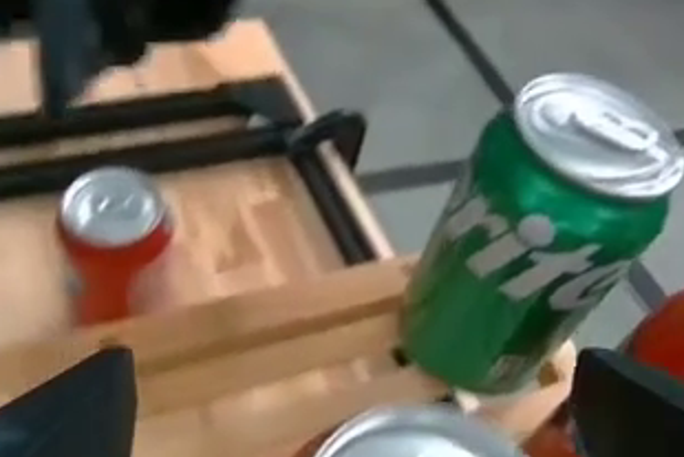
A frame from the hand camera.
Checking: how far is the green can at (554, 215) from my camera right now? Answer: 21.7 centimeters
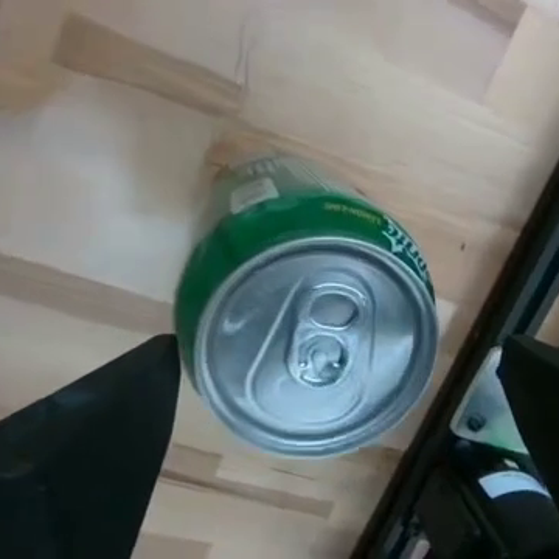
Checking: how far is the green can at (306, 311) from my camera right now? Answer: 11.0 centimeters
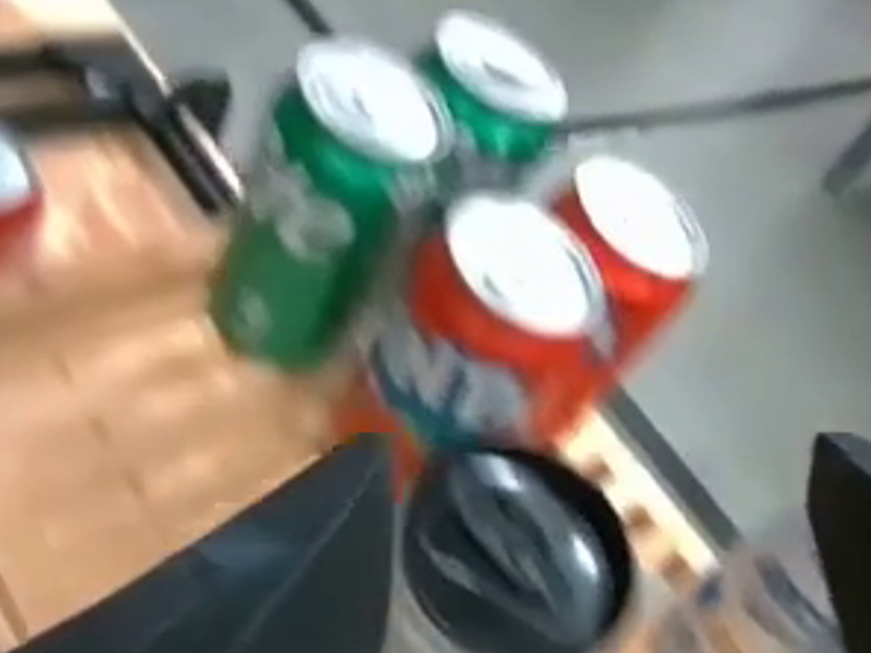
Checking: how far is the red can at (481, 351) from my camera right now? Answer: 29.2 centimeters
